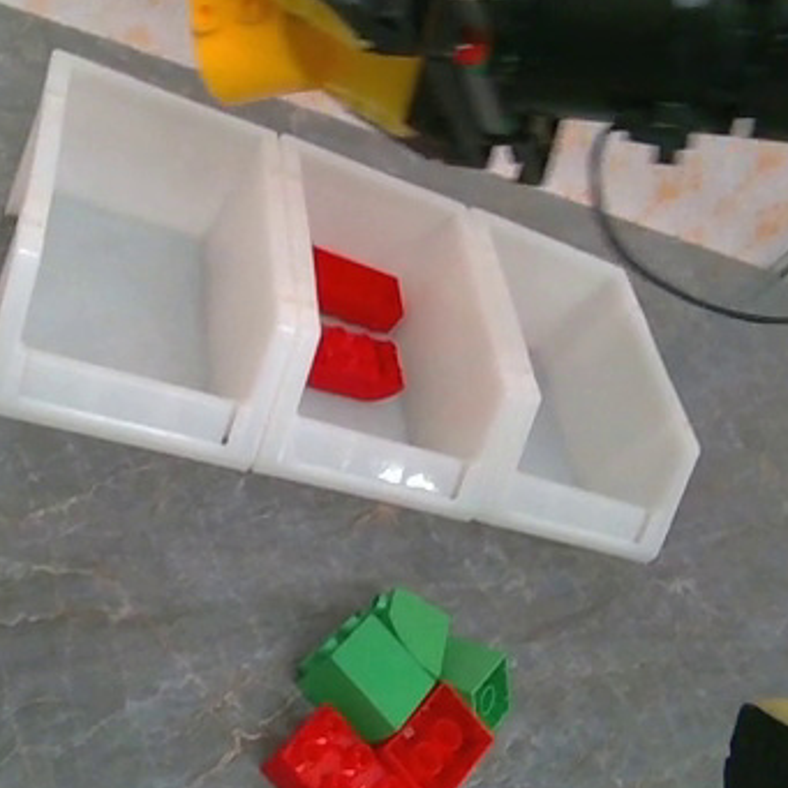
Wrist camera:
The spot occupied by the red plastic brick at 444,740 is where the green brick at 361,671 needs to end up; what move in the camera's left/right, up/down and forward/back directions gets it there? [inches]
right: 1.4; down: 1.2; forward: 0.4
Does the green brick at 361,671 have a width larger than 3 in?
No.
